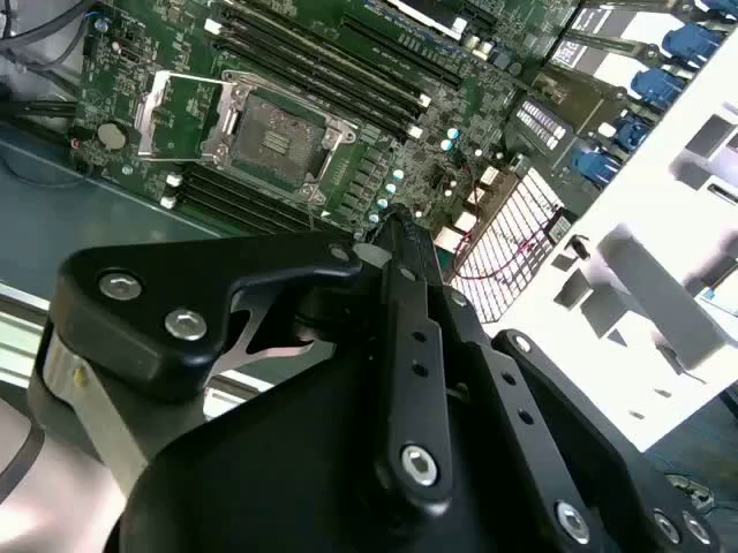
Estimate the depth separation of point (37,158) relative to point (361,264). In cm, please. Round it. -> approximately 23cm
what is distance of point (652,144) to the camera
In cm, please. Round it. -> approximately 19cm
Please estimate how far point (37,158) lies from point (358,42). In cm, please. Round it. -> approximately 26cm
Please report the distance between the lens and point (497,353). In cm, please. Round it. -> approximately 11cm
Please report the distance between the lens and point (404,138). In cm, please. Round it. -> approximately 34cm
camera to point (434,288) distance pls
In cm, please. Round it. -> approximately 13cm
